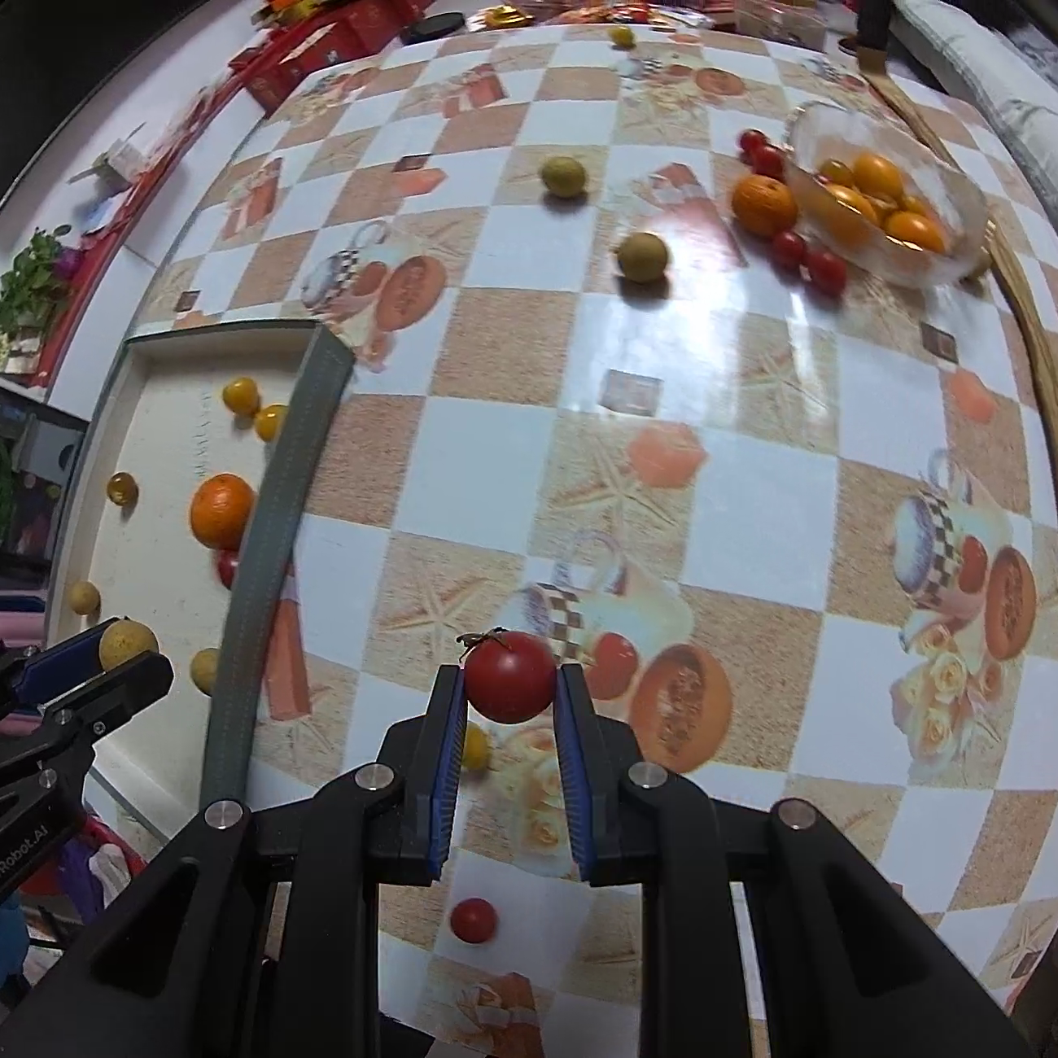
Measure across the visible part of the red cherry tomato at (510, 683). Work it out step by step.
Physical span: about 2.4 cm
Edges: (502, 627), (517, 724)
Span in the image = sqrt((517 - 502)^2 + (724 - 627)^2) = 98 px
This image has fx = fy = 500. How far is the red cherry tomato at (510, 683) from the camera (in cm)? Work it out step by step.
Depth = focal length * physical span / span in the image = 500 * 2.4 / 98 = 12.2 cm
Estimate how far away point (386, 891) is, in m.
0.20
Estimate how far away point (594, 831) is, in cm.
7.0
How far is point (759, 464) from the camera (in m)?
0.19
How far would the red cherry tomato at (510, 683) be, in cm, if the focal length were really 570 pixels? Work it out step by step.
Depth = focal length * physical span / span in the image = 570 * 2.4 / 98 = 14.0 cm
